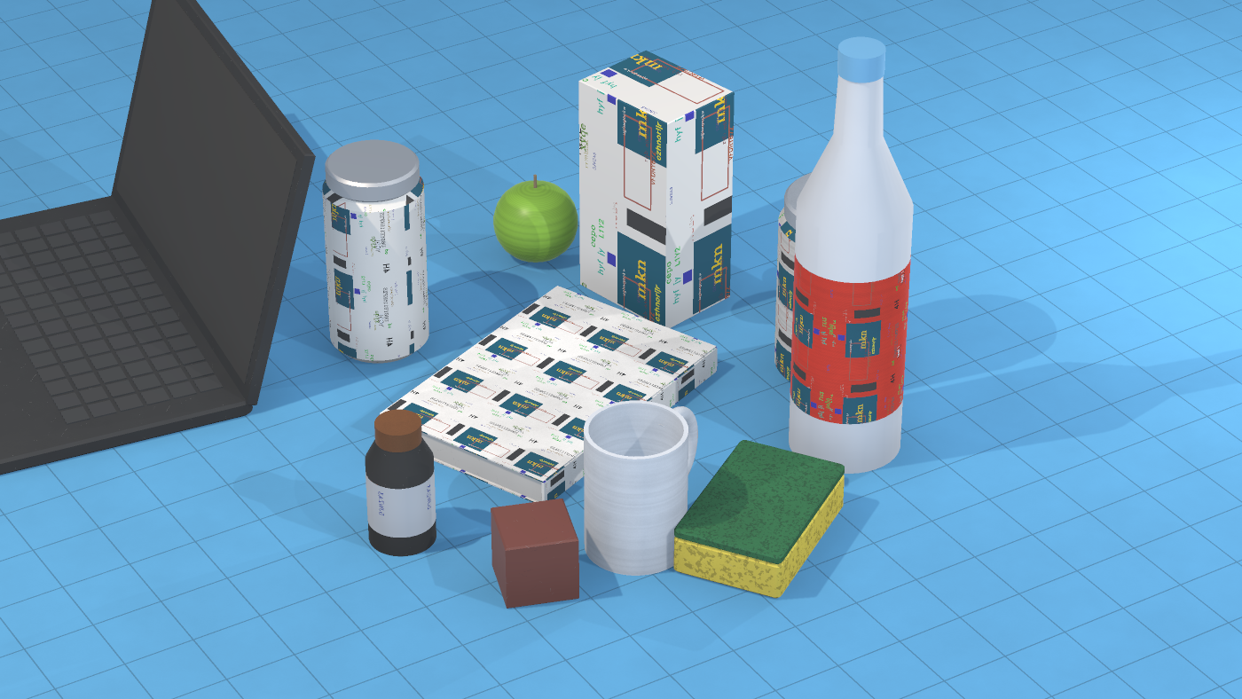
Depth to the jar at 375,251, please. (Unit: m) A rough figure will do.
2.3

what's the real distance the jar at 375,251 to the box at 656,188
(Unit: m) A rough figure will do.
0.2

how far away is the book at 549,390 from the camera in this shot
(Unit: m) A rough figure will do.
2.3

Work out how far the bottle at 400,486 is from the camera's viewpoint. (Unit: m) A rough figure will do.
2.2

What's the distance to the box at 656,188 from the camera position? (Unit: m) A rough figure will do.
2.4

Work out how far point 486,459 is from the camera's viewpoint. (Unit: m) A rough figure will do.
2.3

